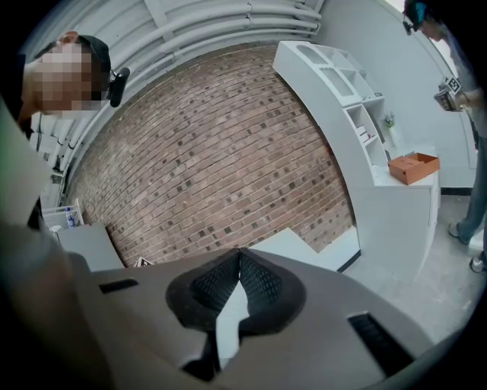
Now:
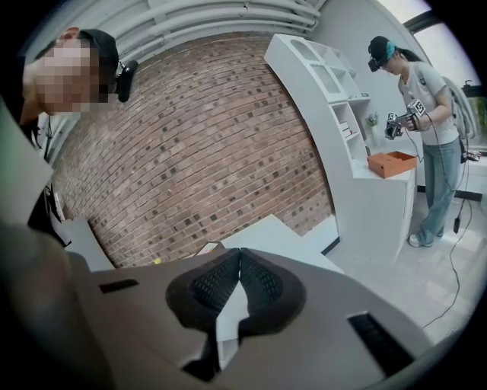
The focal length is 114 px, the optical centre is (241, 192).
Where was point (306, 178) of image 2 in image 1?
[324, 188]
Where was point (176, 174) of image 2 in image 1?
[192, 187]
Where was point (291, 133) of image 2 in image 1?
[307, 141]
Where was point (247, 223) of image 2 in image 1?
[262, 237]
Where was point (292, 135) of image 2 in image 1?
[307, 143]
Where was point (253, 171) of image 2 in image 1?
[268, 183]
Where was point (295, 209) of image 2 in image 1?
[314, 221]
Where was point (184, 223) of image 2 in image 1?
[198, 235]
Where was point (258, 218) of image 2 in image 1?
[274, 231]
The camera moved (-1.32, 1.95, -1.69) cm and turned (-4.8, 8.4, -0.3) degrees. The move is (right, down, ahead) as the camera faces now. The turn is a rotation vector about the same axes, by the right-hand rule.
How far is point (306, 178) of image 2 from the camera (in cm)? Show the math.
In image 1: (324, 188)
Lens distortion: too large to triangulate
Depth ≈ 87.8 cm
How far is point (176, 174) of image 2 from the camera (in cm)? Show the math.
In image 1: (192, 187)
Lens distortion: too large to triangulate
Depth ≈ 72.2 cm
